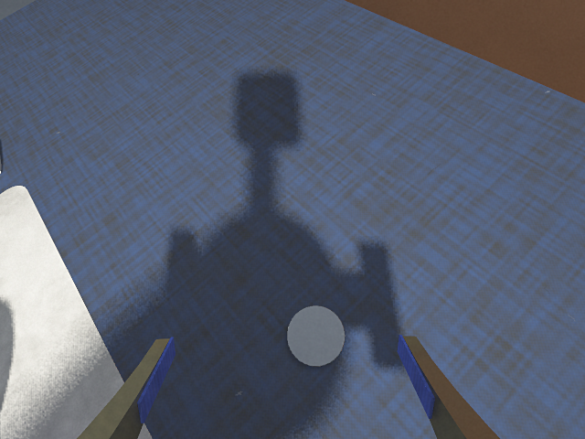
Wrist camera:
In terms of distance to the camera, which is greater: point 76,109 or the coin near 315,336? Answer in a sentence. Between the coin near 315,336 and point 76,109, the one that lies farther from the camera is point 76,109.
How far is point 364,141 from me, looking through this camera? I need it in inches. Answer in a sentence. Point 364,141 appears at a camera distance of 7.2 in.
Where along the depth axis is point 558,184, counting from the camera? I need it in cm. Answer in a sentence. Point 558,184 appears at a camera distance of 15.3 cm.
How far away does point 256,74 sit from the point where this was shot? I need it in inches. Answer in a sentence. In this image, the depth of point 256,74 is roughly 8.8 in.
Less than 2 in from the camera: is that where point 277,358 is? no
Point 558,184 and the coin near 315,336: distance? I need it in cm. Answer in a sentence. The distance separating point 558,184 and the coin near 315,336 is roughly 13.0 cm.
